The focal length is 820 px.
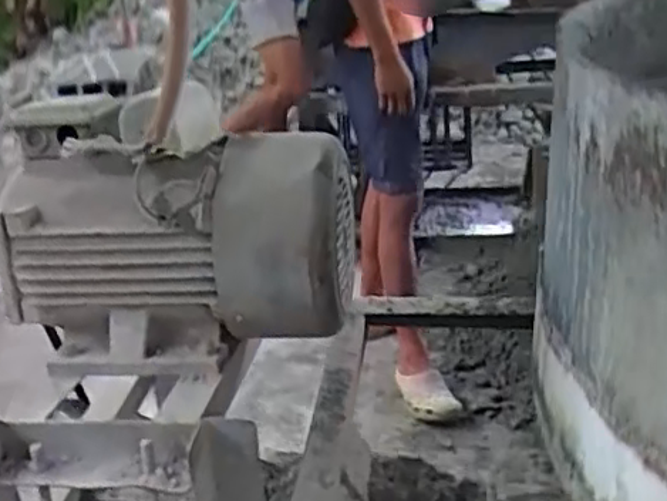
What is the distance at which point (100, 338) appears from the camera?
1.026 m

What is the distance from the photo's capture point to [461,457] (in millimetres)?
2047

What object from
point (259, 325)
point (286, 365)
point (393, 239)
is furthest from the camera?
point (286, 365)

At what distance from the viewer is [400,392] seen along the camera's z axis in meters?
2.268

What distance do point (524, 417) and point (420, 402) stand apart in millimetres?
271

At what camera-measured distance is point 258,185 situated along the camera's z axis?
962 mm

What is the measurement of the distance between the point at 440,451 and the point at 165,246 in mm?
1312

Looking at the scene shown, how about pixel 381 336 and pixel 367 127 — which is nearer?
pixel 367 127

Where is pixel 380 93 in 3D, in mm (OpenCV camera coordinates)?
(125, -420, 2200)

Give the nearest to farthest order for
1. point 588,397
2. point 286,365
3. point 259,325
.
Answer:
point 588,397 → point 259,325 → point 286,365

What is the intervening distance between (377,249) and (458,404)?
19.00 inches

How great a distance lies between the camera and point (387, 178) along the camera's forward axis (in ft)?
7.365

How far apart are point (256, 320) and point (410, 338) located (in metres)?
1.282

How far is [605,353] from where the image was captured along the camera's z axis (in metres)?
0.852

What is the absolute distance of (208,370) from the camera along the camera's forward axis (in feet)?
3.248

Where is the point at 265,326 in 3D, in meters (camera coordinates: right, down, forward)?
(-0.087, 0.097, 1.049)

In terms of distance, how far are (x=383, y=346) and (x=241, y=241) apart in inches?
67.02

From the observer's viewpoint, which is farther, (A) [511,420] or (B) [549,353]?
(A) [511,420]

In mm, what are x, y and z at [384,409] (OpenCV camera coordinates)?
(143, 442, 2295)

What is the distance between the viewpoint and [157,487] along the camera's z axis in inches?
34.68

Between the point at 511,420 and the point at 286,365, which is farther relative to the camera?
the point at 286,365

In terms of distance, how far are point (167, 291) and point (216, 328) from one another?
0.083 metres

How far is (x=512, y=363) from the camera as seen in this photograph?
2.362 meters
